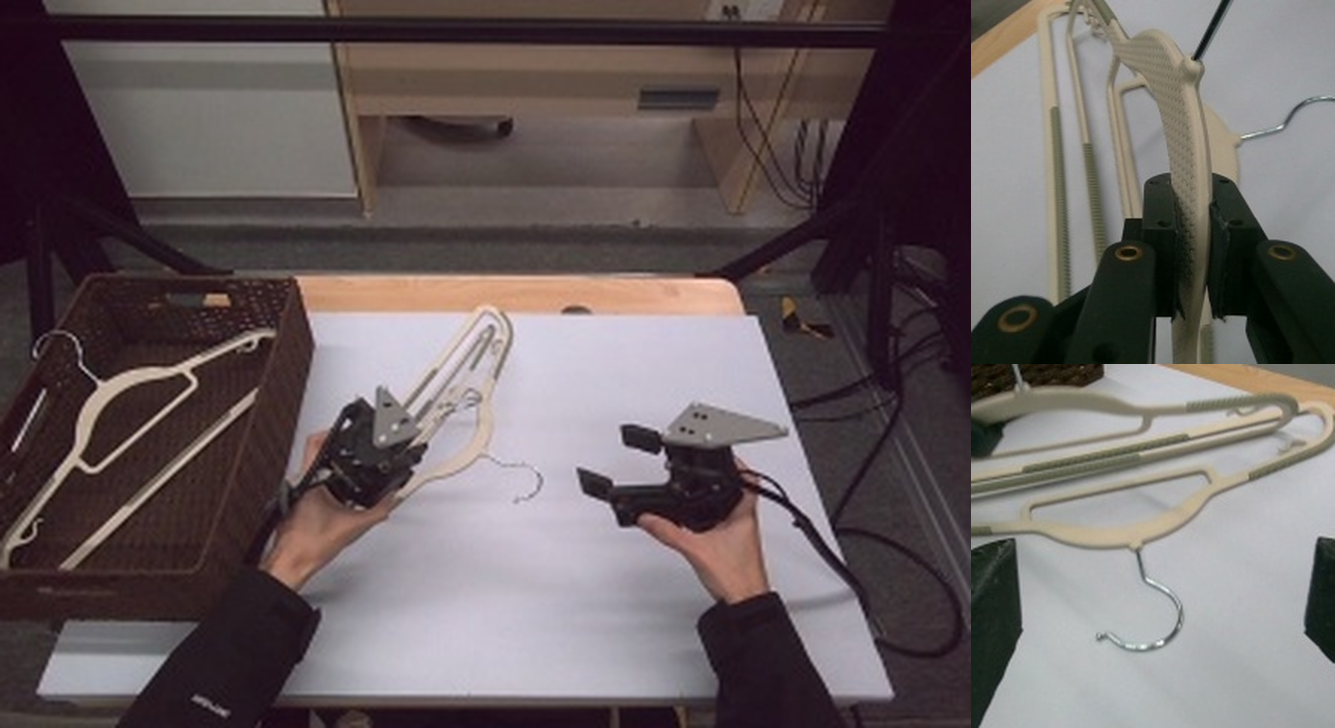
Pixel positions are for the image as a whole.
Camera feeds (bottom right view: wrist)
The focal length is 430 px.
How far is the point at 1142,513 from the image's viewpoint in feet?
1.038

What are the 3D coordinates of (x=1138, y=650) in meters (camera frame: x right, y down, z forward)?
(-0.008, 0.058, 0.236)

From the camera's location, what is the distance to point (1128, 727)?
20.6cm

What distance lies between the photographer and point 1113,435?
392mm

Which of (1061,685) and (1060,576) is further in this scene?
(1060,576)

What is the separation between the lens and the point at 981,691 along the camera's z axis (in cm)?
8.0

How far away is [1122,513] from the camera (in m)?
0.318

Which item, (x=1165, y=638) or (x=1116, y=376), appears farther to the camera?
(x=1116, y=376)

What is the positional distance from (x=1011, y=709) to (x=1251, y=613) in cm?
14.1

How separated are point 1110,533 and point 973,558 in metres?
0.209

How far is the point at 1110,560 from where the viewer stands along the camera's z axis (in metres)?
0.284

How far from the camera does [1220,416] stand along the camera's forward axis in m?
0.407

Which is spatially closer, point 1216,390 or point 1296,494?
point 1296,494

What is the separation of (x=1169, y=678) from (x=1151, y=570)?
0.076 meters

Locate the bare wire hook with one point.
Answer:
(1179,615)

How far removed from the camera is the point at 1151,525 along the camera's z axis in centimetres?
30.2

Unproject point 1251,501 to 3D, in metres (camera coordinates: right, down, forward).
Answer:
(0.072, -0.032, 0.318)

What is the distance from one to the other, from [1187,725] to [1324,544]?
0.140 metres
